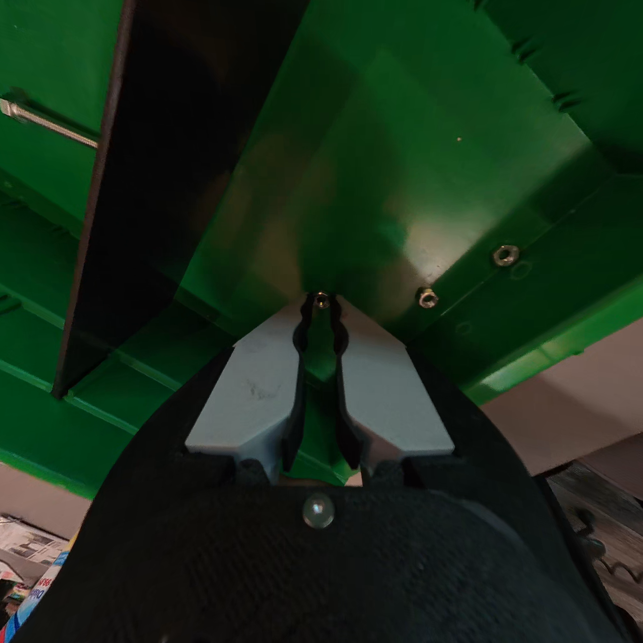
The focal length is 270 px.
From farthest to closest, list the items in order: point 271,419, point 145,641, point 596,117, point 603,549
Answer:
point 603,549 > point 596,117 > point 271,419 > point 145,641

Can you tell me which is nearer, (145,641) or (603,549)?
(145,641)

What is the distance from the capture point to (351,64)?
10.3 centimetres

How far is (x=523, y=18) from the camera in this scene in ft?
0.274

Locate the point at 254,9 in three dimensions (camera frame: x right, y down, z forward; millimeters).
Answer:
(-18, -83, 72)

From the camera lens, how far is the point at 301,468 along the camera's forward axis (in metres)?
0.152

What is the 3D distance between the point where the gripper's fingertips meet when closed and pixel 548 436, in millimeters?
192

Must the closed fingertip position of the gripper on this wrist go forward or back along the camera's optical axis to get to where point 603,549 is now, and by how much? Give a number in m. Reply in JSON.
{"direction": "forward", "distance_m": 1.305}

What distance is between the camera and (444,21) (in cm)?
9.4

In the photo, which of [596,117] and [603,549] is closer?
[596,117]

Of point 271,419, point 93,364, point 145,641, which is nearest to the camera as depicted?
point 145,641

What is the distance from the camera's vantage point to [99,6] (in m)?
0.104

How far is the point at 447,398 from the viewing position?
0.250 feet

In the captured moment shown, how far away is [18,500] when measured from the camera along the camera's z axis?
42.9 cm

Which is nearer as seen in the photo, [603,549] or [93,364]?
[93,364]

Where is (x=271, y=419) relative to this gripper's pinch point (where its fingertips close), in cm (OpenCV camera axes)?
(-1.2, 4.0, -8.3)

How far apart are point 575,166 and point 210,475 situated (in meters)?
0.168

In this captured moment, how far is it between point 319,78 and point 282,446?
13.4 cm

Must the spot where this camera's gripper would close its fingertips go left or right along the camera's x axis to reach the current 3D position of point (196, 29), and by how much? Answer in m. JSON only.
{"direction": "left", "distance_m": 0.027}

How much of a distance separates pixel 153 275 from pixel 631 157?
193 mm

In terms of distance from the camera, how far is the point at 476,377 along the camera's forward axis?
114 mm

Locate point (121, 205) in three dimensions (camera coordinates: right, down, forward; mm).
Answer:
(-55, -32, 74)

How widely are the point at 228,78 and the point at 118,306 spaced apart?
0.300 ft

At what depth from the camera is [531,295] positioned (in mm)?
113

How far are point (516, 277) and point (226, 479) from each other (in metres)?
0.140

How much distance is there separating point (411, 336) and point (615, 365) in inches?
4.54

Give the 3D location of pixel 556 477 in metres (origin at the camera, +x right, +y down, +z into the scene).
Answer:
(1.133, 0.753, 1.303)
